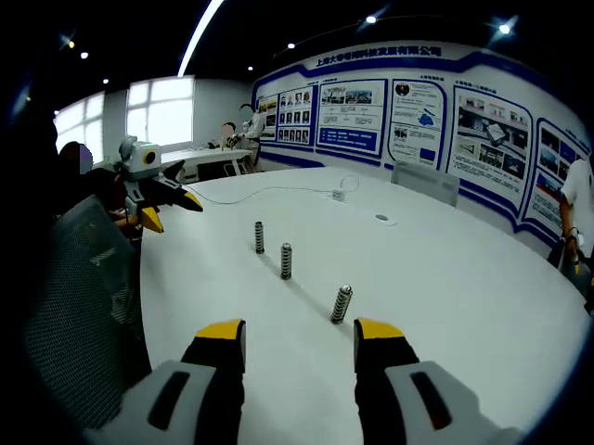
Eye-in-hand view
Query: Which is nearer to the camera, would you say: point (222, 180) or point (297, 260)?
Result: point (297, 260)
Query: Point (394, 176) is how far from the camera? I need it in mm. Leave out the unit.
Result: 1031
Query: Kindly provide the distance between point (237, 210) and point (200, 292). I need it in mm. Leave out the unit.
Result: 304
